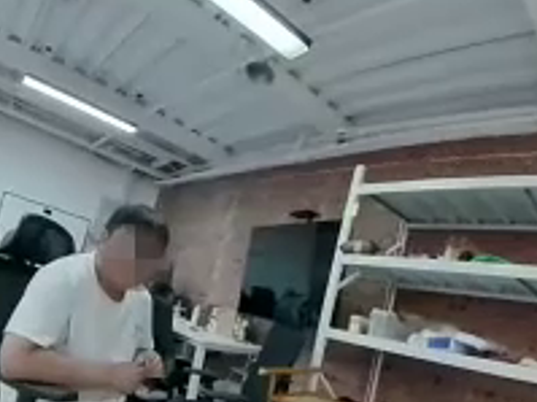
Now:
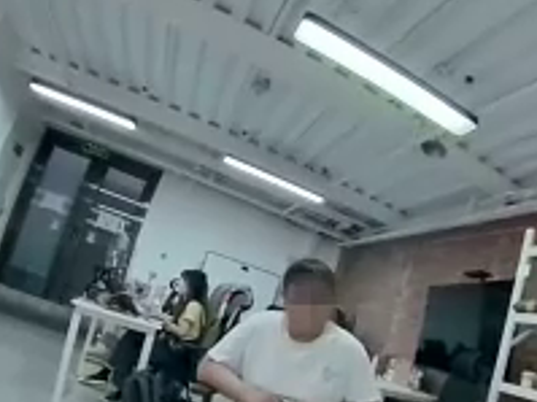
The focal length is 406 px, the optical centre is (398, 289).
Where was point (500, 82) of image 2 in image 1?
[340, 3]
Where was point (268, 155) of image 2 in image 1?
[75, 76]
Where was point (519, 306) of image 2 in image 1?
[346, 247]
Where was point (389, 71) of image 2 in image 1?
out of view
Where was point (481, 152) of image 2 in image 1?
[314, 83]
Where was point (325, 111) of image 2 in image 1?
[141, 25]
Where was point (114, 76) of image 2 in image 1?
out of view
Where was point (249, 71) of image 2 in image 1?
out of view
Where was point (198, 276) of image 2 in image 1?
out of view
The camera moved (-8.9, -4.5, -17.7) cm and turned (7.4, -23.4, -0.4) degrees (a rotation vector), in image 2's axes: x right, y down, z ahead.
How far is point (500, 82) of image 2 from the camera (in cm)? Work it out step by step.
Match in image 1: (340, 3)
Lens distortion: too large to triangulate
Depth by eye ≈ 251.2 cm
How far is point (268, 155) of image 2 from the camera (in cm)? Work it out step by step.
Match in image 1: (75, 76)
Lens distortion: too large to triangulate
Depth by eye ≈ 462.8 cm
